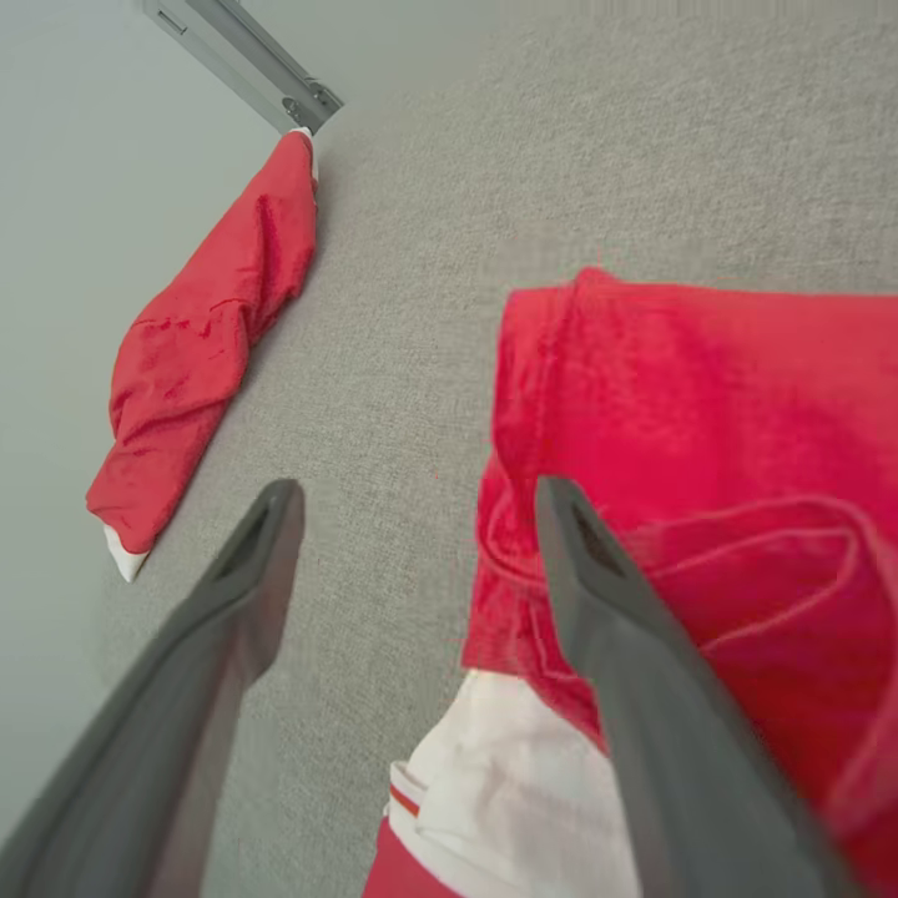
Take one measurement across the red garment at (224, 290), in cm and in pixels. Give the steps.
True span ≈ 29.4 cm
Edges: (97, 515), (309, 142)
Span in the image = sqrt((309 - 97)^2 + (515 - 142)^2) = 429 px
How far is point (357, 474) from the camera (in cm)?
26.4
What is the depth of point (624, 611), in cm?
7.8
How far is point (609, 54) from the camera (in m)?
0.263
